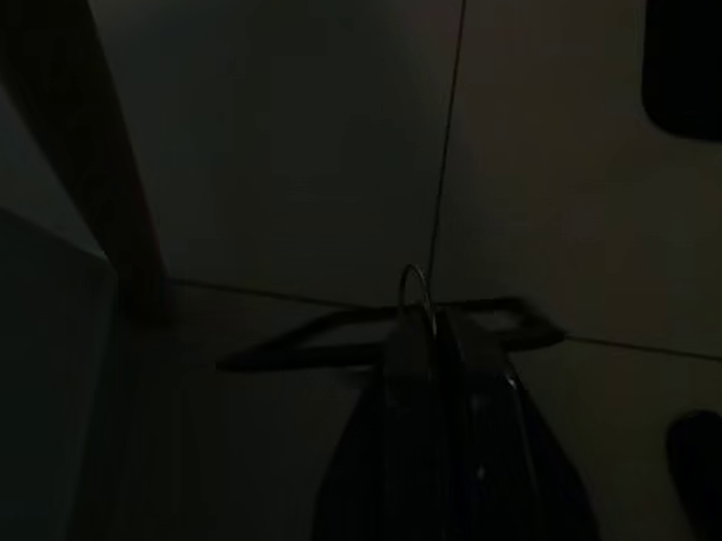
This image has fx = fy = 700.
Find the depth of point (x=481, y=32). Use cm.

around 71.0 cm

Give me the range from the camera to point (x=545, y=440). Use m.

around 0.077 m

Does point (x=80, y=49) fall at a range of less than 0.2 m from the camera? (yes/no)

no

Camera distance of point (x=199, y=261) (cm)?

around 65.4 cm

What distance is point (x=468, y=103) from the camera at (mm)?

around 695 mm

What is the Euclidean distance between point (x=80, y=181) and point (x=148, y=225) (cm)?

around 11.3 cm

